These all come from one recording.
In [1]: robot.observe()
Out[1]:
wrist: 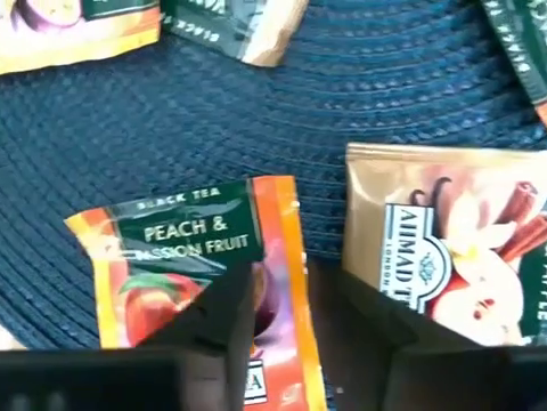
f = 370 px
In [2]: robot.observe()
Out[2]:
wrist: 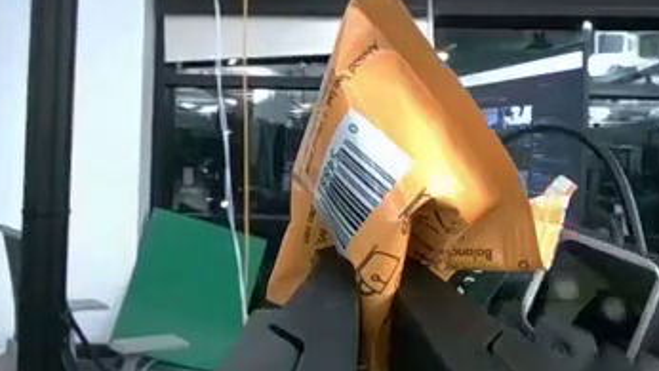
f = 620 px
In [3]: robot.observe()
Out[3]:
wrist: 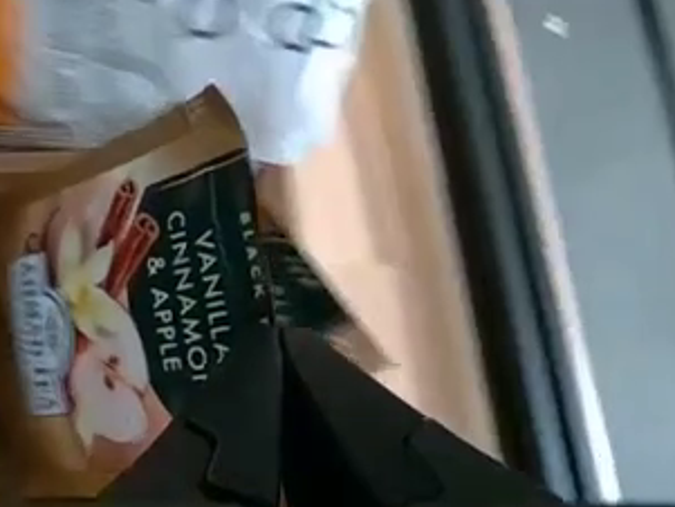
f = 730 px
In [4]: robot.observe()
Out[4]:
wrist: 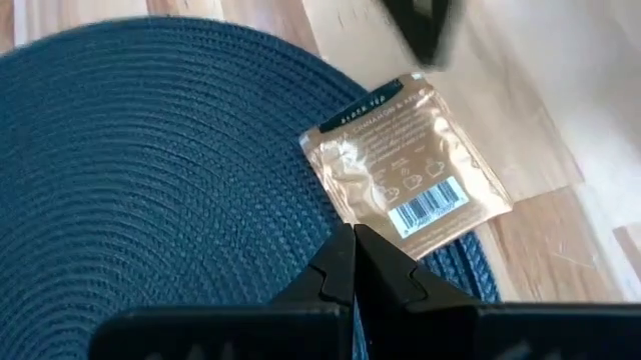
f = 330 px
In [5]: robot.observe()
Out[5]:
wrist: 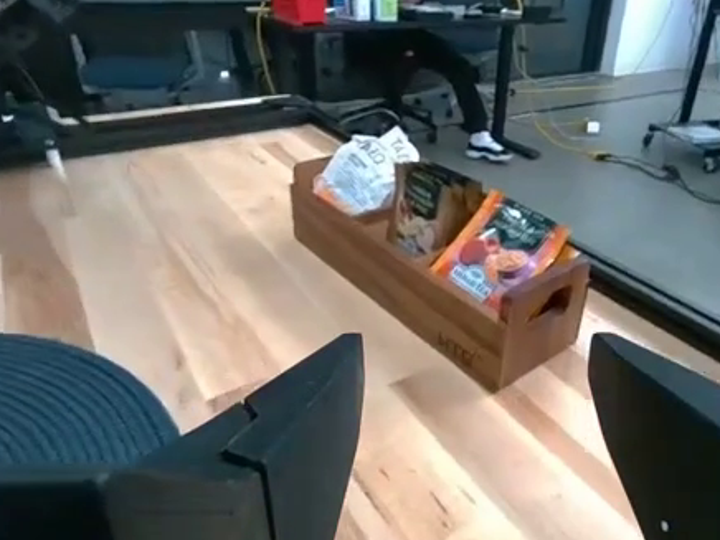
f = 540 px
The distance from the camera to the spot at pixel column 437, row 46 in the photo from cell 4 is 12 centimetres.
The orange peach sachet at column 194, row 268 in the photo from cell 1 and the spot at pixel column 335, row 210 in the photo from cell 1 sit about 4 centimetres from each other.
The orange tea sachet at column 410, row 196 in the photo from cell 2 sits 9 centimetres from the camera.
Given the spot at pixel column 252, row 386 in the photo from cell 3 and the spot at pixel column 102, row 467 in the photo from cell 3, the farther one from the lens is the spot at pixel column 102, row 467 in the photo from cell 3.
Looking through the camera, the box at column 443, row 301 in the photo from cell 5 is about 31 centimetres away.
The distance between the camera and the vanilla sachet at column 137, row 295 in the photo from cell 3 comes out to 13 centimetres.
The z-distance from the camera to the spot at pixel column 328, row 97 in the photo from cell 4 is 16 centimetres.
